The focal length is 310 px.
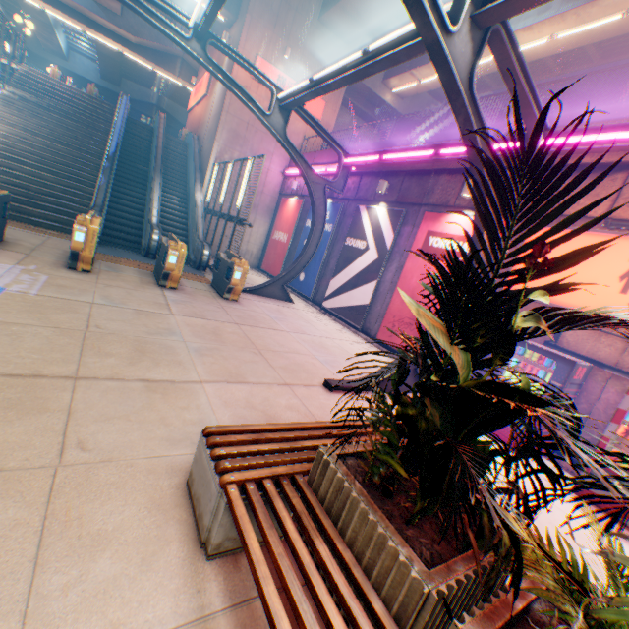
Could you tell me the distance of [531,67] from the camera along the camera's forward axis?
17391 mm

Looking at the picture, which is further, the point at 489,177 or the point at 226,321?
the point at 226,321

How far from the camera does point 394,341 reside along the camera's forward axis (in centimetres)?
997

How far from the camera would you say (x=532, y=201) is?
7.08ft

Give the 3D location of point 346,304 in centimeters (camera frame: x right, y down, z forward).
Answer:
(124, -40, 1216)

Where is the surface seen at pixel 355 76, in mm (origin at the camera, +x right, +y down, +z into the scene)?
(936, -5467, 7215)

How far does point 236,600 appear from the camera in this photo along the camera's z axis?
2146 millimetres

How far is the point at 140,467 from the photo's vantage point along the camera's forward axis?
9.57 ft

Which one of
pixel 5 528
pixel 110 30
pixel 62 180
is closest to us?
pixel 5 528

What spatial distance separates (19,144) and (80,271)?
30.5 ft

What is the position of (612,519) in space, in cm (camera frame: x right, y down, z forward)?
(205, 141, 216)

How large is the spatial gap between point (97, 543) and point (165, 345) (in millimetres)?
3638

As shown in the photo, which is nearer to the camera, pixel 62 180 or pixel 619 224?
pixel 619 224

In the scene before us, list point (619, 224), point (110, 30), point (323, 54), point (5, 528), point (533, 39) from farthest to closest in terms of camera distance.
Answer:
1. point (110, 30)
2. point (323, 54)
3. point (533, 39)
4. point (619, 224)
5. point (5, 528)

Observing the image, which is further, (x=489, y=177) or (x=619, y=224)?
(x=619, y=224)

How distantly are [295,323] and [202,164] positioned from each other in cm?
1340

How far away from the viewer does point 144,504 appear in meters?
2.58

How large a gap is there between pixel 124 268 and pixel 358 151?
33.4 ft

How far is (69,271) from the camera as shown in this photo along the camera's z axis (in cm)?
759

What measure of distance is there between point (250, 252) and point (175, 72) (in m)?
20.3

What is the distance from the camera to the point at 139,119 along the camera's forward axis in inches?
2490

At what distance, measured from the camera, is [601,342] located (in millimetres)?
6059

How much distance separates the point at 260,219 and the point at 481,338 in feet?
60.7
